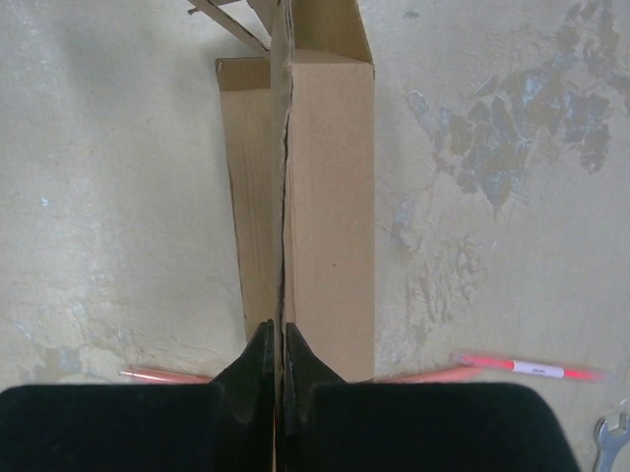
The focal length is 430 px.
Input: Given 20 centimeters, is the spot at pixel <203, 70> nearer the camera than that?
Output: no
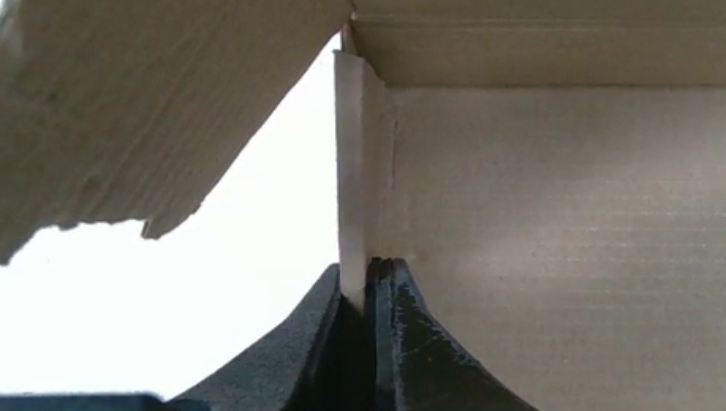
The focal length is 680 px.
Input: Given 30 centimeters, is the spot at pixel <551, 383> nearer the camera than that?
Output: yes
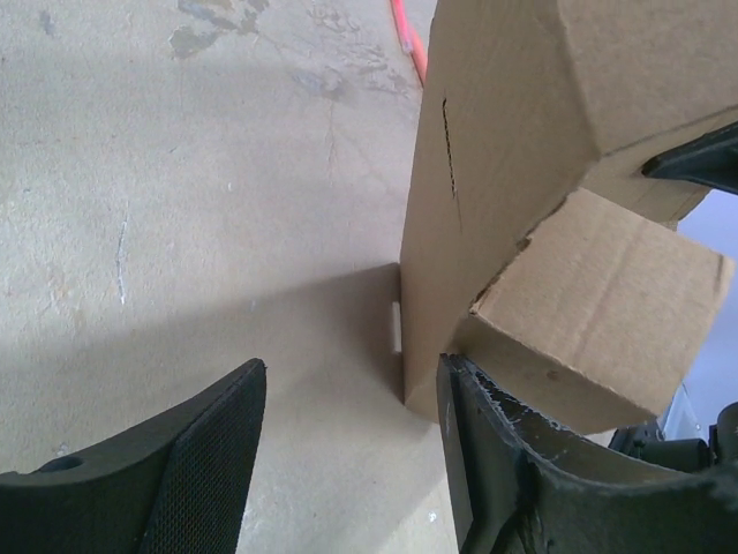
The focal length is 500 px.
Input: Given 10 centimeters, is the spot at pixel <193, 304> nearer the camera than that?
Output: no
